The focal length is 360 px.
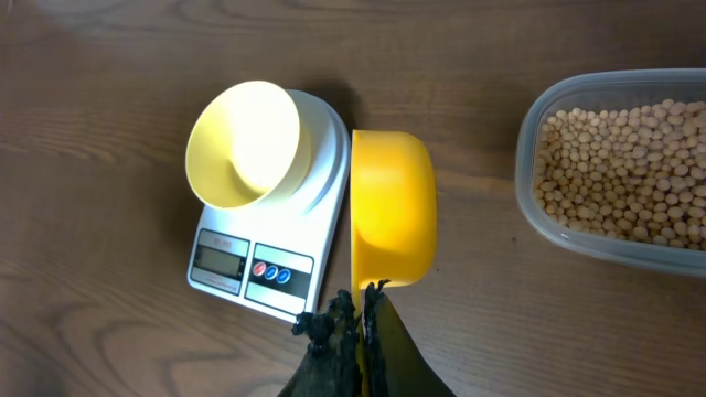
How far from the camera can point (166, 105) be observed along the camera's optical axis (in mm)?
488

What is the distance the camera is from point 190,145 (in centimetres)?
32.9

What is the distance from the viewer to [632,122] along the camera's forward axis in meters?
0.236

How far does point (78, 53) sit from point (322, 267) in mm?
608

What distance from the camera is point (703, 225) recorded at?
0.666 feet

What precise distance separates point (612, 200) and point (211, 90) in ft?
1.452

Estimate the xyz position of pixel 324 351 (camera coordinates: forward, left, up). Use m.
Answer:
(0.070, 0.005, -0.030)

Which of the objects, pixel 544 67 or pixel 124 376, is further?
pixel 124 376

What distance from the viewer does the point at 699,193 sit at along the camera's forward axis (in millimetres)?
207

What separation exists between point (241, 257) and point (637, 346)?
327mm

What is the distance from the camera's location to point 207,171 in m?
0.337

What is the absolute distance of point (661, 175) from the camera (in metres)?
0.221

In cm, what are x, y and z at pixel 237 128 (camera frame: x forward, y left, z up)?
(35.0, 10.9, 6.6)

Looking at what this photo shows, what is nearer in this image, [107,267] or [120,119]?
[107,267]

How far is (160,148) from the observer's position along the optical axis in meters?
0.468

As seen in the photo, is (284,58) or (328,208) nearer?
(328,208)

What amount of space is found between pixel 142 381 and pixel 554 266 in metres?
0.420

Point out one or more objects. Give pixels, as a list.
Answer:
- bright yellow measuring spoon [392,204]
- clear tub [618,165]
